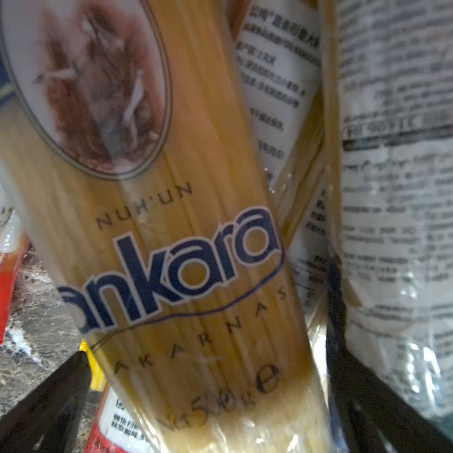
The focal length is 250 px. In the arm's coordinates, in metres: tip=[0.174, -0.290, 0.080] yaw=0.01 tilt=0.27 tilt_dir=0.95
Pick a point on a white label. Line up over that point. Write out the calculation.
White label: at (277, 44)
Where the gripper would land: (209, 363)
Offset right in the image ~ 0.026 m
Offset up in the image ~ 0.105 m
Image right, in the arm's axes = (cos(yaw), sin(yaw)) = (cos(0.01), sin(0.01)) = (1.000, 0.010)
Image up, in the arm's axes = (-sin(yaw), cos(yaw)) = (-0.010, 1.000)
Move = offset right * image right + offset up * image up = 0.026 * (1.000, 0.010) + 0.105 * (-0.010, 1.000) = (0.025, 0.105) m
New position = tip + move = (0.174, -0.290) + (0.025, 0.105) = (0.199, -0.185) m
Distance to move = sqrt(0.025**2 + 0.105**2) = 0.108 m
Lined up before the move (within 0.02 m)? 0.108 >= 0.02, so no
